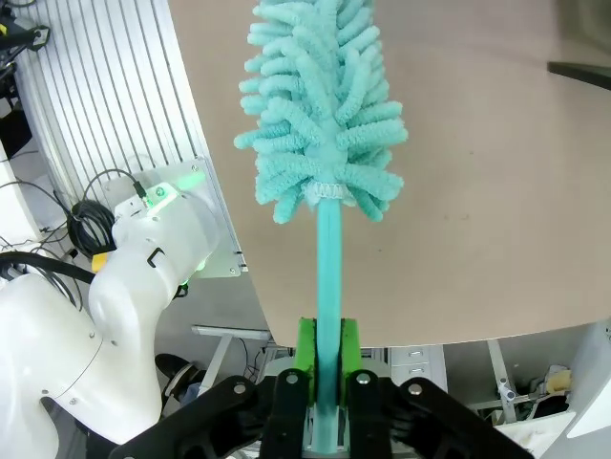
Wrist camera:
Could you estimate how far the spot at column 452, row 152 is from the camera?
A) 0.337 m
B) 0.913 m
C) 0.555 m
A)
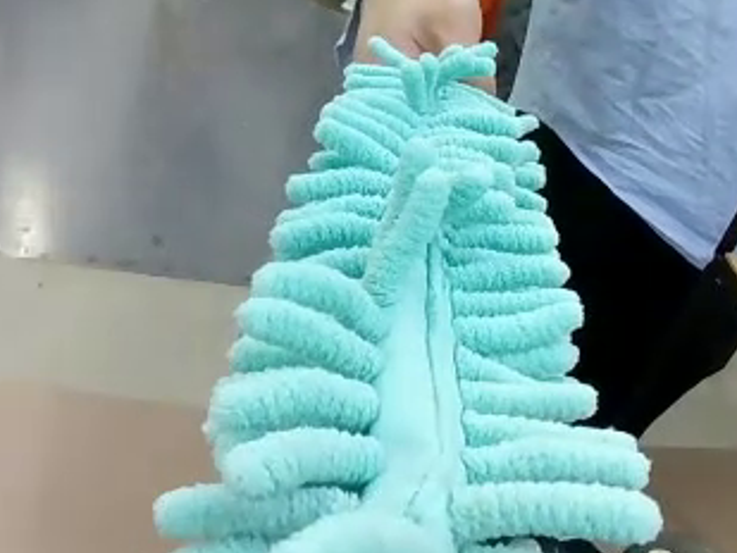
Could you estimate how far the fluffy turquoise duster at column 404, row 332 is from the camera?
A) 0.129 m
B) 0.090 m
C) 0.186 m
A)
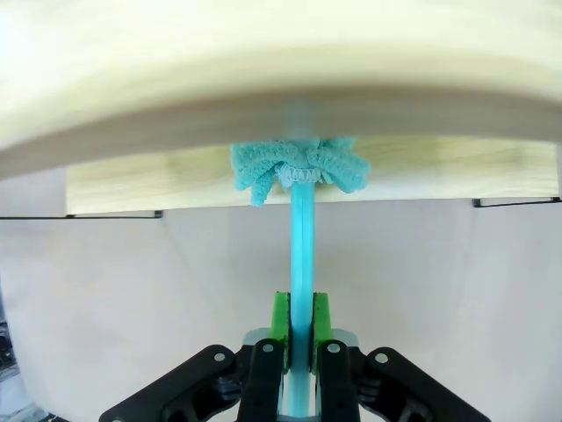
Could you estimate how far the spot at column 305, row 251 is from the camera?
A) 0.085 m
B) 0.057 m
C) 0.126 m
C)
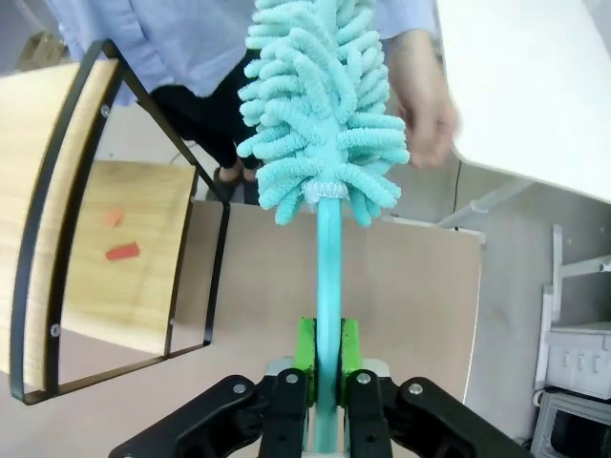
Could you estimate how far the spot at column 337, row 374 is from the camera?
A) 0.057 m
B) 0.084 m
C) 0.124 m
C)
